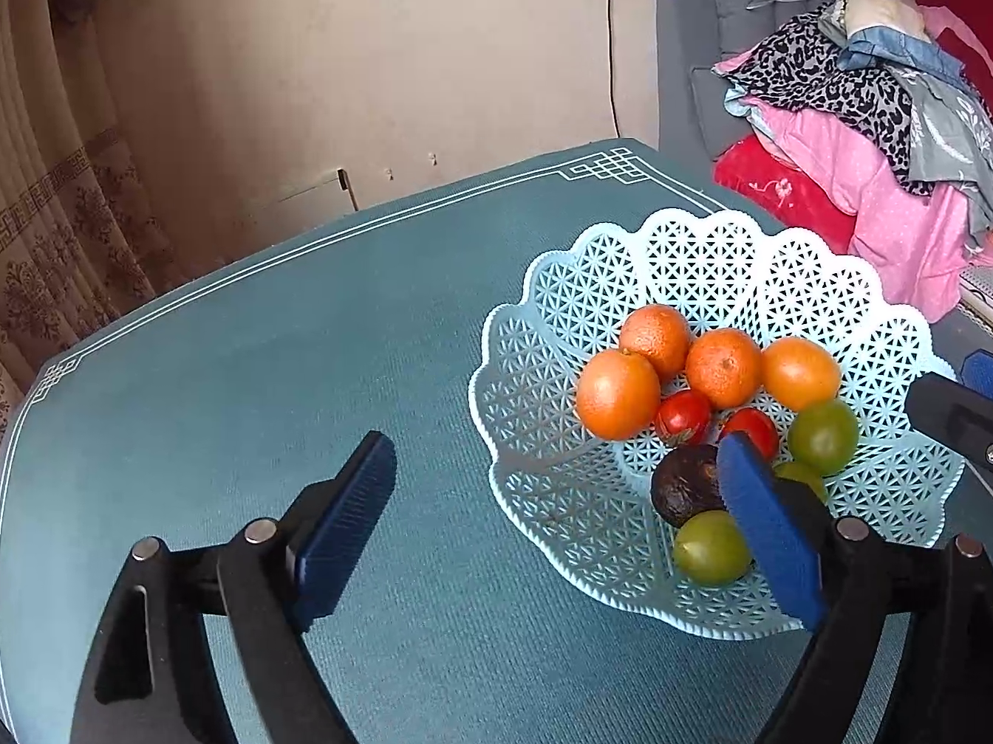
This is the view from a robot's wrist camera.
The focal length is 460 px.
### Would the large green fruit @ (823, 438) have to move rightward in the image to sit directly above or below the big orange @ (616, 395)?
no

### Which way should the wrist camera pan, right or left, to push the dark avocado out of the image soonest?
left

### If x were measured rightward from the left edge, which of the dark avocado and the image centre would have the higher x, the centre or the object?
the object

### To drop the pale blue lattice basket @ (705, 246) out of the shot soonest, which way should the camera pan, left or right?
left

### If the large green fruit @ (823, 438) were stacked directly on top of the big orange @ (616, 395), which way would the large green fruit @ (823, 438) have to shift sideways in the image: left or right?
left

